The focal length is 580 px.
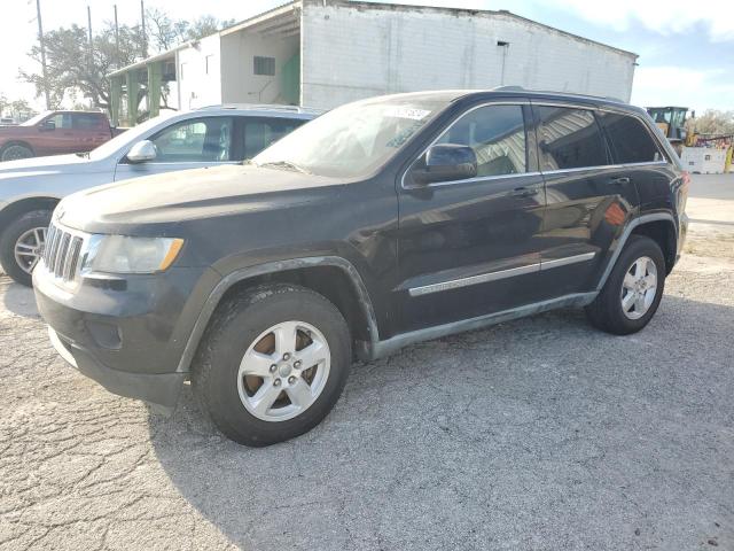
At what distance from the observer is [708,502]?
2.58m

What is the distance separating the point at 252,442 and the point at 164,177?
1.64m

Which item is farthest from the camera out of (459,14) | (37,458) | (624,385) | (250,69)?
(250,69)

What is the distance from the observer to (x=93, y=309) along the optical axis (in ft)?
8.26

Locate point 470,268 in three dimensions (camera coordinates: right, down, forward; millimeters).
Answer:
(614, -44, 3402)

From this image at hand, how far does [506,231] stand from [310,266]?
136 centimetres

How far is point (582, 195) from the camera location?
396 centimetres

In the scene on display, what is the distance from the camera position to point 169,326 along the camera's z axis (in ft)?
8.25

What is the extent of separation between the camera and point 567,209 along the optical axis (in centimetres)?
388

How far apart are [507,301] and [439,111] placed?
126 centimetres

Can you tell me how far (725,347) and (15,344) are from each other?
5.29 meters

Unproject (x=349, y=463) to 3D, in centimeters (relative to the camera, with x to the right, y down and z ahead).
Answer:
(-9, 91, 280)

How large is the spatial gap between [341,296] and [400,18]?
1993 cm

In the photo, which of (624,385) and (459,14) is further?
(459,14)

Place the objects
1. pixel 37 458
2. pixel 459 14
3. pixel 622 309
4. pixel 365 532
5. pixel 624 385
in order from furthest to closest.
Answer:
1. pixel 459 14
2. pixel 622 309
3. pixel 624 385
4. pixel 37 458
5. pixel 365 532

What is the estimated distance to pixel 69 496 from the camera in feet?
8.21

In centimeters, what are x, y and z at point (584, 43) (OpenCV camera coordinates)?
(924, -987, 2445)

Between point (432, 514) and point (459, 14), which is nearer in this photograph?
point (432, 514)

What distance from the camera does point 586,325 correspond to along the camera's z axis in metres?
4.82

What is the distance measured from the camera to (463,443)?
2986mm

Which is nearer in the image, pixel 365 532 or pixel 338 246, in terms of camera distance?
pixel 365 532

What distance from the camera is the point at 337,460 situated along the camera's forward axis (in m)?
2.81

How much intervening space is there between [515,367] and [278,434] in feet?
5.96
